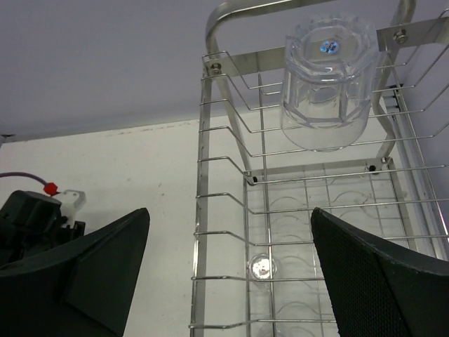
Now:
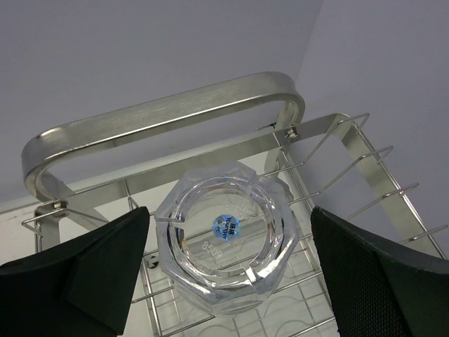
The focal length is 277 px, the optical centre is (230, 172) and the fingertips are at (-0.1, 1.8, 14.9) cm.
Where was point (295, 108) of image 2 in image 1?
[406, 2]
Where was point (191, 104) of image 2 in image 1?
out of view
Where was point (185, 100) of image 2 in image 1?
out of view
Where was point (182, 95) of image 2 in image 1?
out of view
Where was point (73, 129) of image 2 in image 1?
[233, 2]
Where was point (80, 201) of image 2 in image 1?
[228, 65]
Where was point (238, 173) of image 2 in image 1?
[345, 17]
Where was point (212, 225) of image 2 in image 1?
[320, 45]
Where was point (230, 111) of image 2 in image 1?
out of view
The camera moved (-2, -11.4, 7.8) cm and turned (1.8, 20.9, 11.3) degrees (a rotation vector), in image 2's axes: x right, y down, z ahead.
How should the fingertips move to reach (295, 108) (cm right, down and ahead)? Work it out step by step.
Same point in image 1: (406, 2)
Lens distortion: small
Without the rotation = (406, 2) rotated by (-1.8, -20.9, -11.3) degrees = (256, 16)
Shift in y = 16 - 108 = -92 px
Pixels from centre = 16 - 172 = -156 px
Depth = (focal length · move down - pixels from centre · move ahead) / shift = (277 · (-11.4) - (-156) · 7.8) / (-92) = (-3157.8 - (-1216.8)) / (-92) = -1941 / (-92) = 21.1 cm
Right of the camera = (x - centre x) · depth / focal length = (295 - 230) · 21.1 / 277 = 5.0 cm
Down from the camera = (y - centre y) · depth / focal length = (108 - 172) · 21.1 / 277 = -4.9 cm
From the fingertips = (right, down, depth) - fingertips = (5.0, -4.9, 21.1) - (-0.1, 1.8, 14.9) = (5.1, -6.7, 6.2) cm
If I closed now, would that point be between the fingertips? no
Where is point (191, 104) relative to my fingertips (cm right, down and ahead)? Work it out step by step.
Same point in image 1: out of view, so can't triangulate
Estimated depth ≈ 16.9 cm
Right of the camera = (x - centre x) · depth / focal length = (191 - 230) · 16.9 / 277 = -2.4 cm
Down from the camera = (y - centre y) · depth / focal length = (104 - 172) · 16.9 / 277 = -4.1 cm
From the fingertips = (right, down, depth) - fingertips = (-2.4, -4.1, 16.9) - (-0.1, 1.8, 14.9) = (-2.3, -5.9, 2.0) cm
If I closed now, would that point be between the fingertips? no
